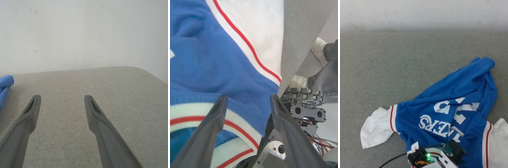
When the spot at pixel (52, 36) and the spot at pixel (138, 90) are compared by distance to the camera, the closer is the spot at pixel (138, 90).
Between the spot at pixel (89, 100) and the spot at pixel (164, 160), the one that lies farther from the camera is the spot at pixel (164, 160).
The real-world distance between the spot at pixel (52, 36) and the spot at pixel (138, 90) is approximately 0.386 m.
The actual distance between the spot at pixel (164, 160) and the spot at pixel (6, 88) is close to 0.324 m.
